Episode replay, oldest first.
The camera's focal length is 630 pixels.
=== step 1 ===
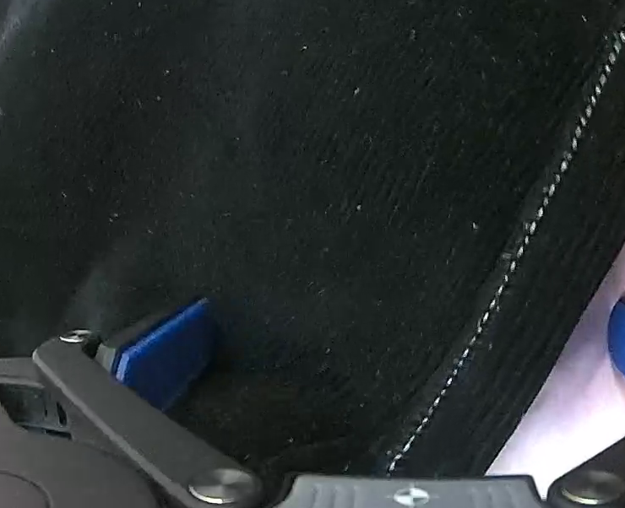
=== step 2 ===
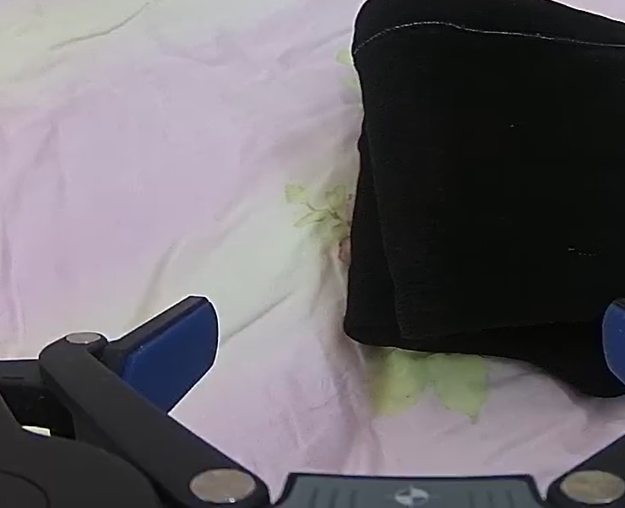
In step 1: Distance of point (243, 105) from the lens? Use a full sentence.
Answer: Seen from the camera, point (243, 105) lies at a depth of 6.2 inches.
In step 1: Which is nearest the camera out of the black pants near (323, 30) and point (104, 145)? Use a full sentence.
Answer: Between the black pants near (323, 30) and point (104, 145), the lens is nearest to the black pants near (323, 30).
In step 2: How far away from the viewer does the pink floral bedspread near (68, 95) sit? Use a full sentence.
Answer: From the lens, the pink floral bedspread near (68, 95) is about 21.4 inches away.
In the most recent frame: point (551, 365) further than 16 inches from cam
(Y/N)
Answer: N
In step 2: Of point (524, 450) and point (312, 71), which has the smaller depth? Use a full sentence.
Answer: Between point (312, 71) and point (524, 450), the nearer to the camera turns out to be point (524, 450).
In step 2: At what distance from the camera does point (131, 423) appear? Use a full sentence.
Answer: The z-distance from the camera to point (131, 423) is 3.1 inches.
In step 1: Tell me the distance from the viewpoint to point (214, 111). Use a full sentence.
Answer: The camera is separated from point (214, 111) by 6.4 inches.
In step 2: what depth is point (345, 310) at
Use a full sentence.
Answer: Measured from the camera, point (345, 310) is 13.6 inches away.
